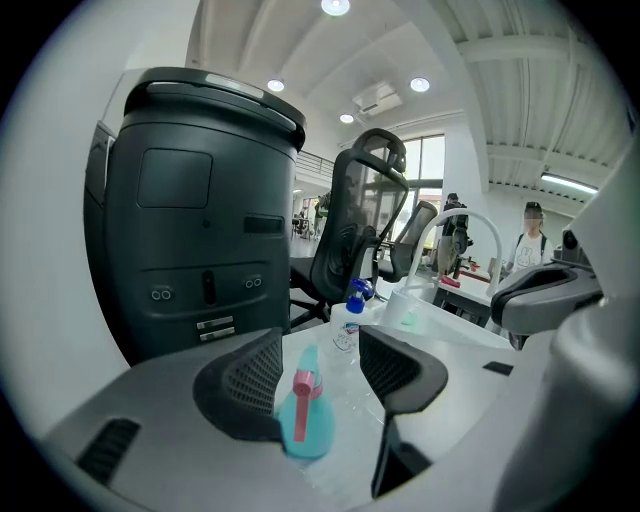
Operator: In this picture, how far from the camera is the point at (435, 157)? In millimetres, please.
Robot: 3573 mm.
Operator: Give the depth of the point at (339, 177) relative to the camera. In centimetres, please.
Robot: 48.7 cm.
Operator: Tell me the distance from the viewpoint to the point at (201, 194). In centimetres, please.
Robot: 25.9 cm.
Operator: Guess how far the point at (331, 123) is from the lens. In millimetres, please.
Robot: 4983 mm.
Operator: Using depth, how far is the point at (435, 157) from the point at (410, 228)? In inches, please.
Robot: 195.3 in.
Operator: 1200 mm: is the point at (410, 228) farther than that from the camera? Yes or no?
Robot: No.
